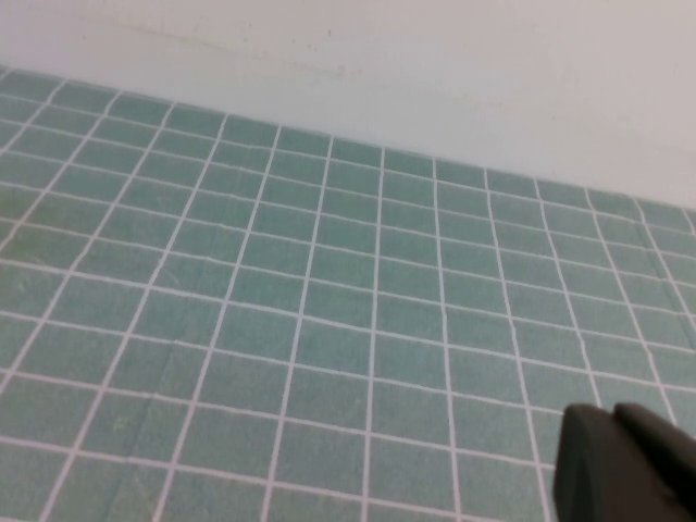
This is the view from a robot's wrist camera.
Which is the more distant of pixel <294, 301> and pixel <421, 56>?
The more distant is pixel <421, 56>.
When you look at this picture and think about how far things are from the camera, which would you say is nearer, pixel <659, 74> or pixel <525, 327>?
Pixel <525, 327>, it seems.
Find the distance between pixel <445, 178> and the camera.
626 mm or so.
Is the separation between pixel <220, 440> and the camera under 800 mm?
Yes.
Determine the distance from pixel <421, 56> to pixel <220, 440>.
I get 399 mm.
Estimate depth: pixel <120, 347>.
Roughly 395 mm.
